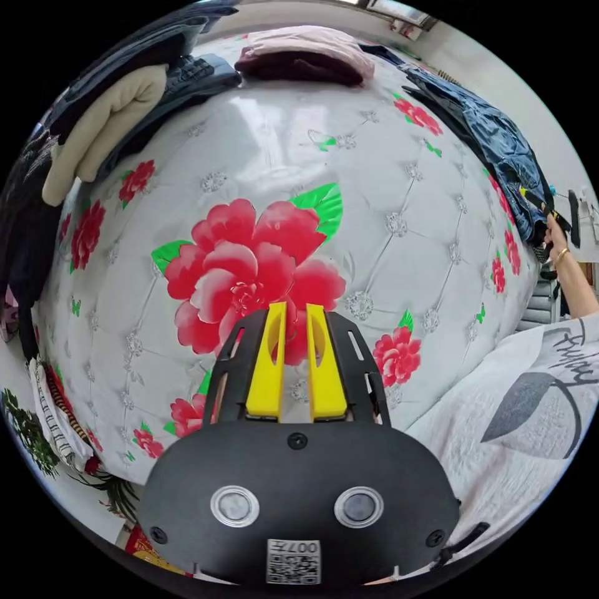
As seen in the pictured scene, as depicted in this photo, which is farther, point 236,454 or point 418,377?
point 418,377

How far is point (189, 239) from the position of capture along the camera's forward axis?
0.517ft

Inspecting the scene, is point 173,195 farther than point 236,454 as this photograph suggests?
Yes

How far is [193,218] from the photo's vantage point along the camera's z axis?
0.153 meters

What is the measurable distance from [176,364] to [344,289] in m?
0.203

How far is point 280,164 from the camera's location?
15.6cm

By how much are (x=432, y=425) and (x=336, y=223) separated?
310 millimetres

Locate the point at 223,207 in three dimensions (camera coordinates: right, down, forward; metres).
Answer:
(-0.081, -0.100, 0.157)

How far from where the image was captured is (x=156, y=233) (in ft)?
0.492

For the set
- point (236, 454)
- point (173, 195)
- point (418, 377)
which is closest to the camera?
point (236, 454)

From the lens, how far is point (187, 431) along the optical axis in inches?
6.56

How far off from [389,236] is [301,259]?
4.16 inches

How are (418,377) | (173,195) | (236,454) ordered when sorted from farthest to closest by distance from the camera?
1. (418,377)
2. (173,195)
3. (236,454)

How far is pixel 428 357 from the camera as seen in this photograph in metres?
0.177

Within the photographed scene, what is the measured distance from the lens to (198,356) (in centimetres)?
16.4

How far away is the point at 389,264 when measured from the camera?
0.176 meters

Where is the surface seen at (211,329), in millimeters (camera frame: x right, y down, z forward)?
(-92, 26, 164)

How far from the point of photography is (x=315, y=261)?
0.559 feet

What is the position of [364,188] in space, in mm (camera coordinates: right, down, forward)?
(74, -134, 172)

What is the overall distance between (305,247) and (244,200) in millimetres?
82

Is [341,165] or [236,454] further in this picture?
[341,165]

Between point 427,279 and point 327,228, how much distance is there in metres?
0.136

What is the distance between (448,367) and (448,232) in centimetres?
18.9
